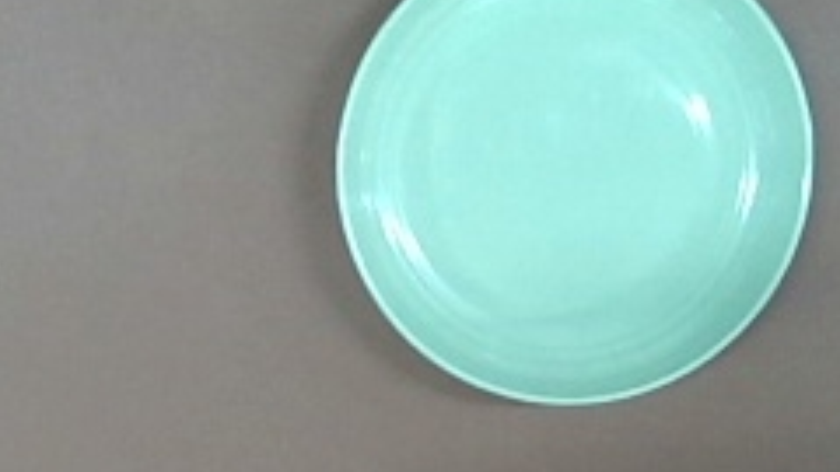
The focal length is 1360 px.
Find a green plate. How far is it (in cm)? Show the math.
Pixel: (575, 141)
Edge pixels: (337, 164), (810, 164)
Size in the image = 810 − 337 = 473 px
True size ≈ 19.9 cm
Distance = focal length × true size / size in the image = 1360 × 19.9 / 473 = 57.2 cm
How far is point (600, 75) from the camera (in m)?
0.58
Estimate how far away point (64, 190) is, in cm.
59.5
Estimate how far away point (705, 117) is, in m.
0.58
